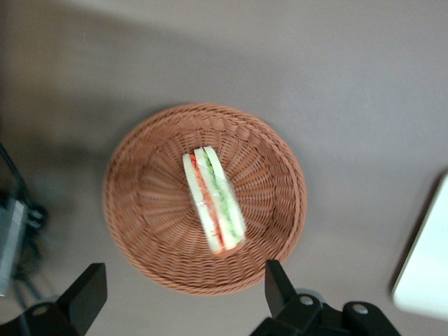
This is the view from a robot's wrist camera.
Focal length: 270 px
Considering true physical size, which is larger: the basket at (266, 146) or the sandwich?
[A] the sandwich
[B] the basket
B

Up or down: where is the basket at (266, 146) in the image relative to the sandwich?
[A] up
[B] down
A

